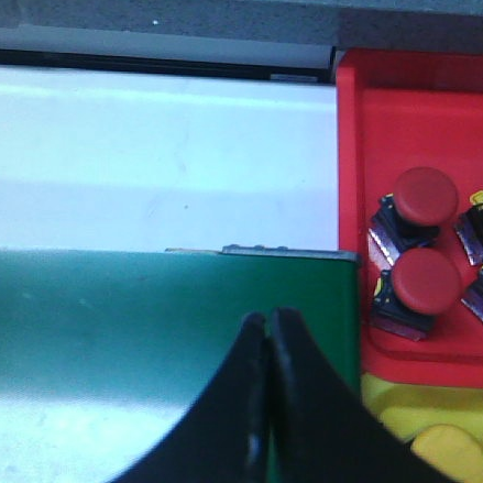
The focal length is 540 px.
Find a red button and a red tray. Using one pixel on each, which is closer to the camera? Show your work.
Red button: pixel (426, 197), depth ≈ 31.5 cm
Red tray: pixel (482, 119), depth ≈ 42.7 cm
Compare the depths: 31.5 < 42.7
Closer to the camera: red button
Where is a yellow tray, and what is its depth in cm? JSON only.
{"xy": [408, 408], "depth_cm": 33.3}
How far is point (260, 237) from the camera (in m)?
0.39
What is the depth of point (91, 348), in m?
0.28
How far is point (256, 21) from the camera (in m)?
0.37
